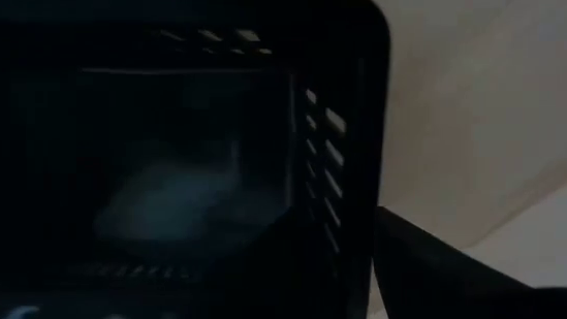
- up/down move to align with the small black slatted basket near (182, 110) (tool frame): up 1.4 in
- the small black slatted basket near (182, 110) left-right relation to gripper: left
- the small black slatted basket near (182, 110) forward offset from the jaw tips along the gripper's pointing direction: 0.3 in
